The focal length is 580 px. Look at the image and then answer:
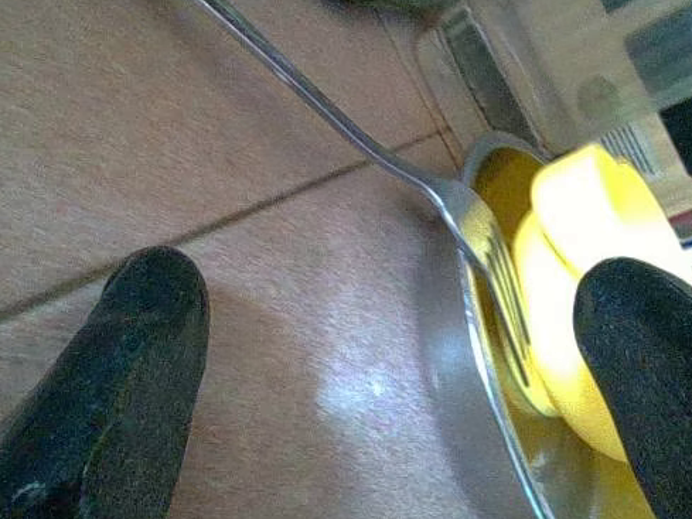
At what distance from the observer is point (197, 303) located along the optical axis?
88mm

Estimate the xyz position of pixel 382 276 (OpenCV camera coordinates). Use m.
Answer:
(0.011, 0.005, 0.167)

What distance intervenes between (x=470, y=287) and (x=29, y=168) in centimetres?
9.5

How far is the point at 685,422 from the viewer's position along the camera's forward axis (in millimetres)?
71

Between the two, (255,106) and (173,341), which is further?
(255,106)

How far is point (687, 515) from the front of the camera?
0.236ft

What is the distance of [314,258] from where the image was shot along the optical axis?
0.147m

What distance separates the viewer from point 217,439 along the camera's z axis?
4.33 inches

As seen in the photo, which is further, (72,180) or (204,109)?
(204,109)

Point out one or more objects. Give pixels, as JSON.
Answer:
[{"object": "fork", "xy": [365, 152]}]

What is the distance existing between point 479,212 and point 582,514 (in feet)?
0.384

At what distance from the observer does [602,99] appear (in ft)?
0.867

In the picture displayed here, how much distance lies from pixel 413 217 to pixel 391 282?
32 mm

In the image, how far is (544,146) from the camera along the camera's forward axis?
242 mm

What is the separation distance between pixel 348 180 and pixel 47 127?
86 millimetres

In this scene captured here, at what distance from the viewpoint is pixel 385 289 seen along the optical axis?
0.166 metres

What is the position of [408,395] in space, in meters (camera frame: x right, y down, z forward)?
(0.017, 0.038, 0.158)

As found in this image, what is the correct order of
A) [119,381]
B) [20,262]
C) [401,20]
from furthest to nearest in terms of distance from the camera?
1. [401,20]
2. [20,262]
3. [119,381]
